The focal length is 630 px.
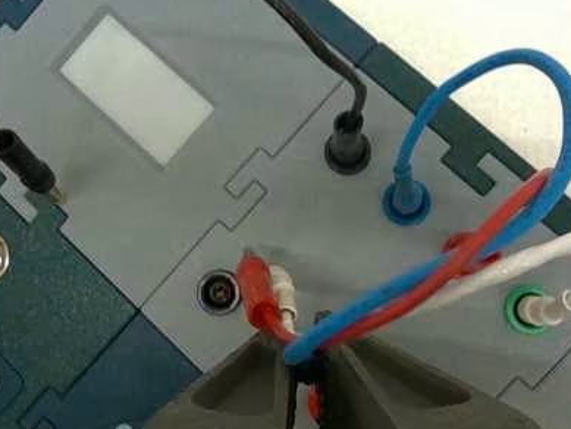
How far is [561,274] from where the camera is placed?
0.175m

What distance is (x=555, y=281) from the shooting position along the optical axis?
0.175 meters

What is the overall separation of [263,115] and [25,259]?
88mm

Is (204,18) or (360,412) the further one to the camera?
(204,18)

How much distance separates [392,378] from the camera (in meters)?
0.100

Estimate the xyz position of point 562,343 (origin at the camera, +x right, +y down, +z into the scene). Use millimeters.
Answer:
(76, 36, 174)

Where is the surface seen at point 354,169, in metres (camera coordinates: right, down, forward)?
(0.020, -0.013, 0.183)

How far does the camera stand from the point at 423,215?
7.08 inches

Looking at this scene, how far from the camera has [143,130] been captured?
19.5cm

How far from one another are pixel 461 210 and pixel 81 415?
0.130 meters

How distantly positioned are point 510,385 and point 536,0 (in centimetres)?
16.9

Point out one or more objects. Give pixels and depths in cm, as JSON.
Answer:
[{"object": "blue socket", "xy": [405, 203], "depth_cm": 17.5}]

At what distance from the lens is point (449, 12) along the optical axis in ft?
0.882

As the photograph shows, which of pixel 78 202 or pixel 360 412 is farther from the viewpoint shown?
pixel 78 202

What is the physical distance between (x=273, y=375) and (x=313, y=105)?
0.106m

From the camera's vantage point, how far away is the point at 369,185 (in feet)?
0.606

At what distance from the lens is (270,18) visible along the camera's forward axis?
193 mm
